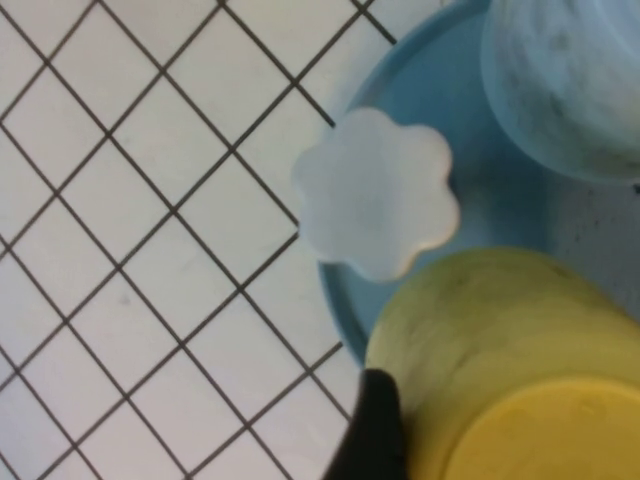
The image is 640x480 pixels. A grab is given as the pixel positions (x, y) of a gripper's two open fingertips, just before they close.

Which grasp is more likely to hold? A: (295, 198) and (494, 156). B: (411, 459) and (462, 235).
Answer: A

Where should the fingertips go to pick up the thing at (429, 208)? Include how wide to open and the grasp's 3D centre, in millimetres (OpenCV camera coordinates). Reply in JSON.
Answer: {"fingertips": [[369, 311], [420, 82]], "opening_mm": 57, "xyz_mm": [19, -13, 148]}

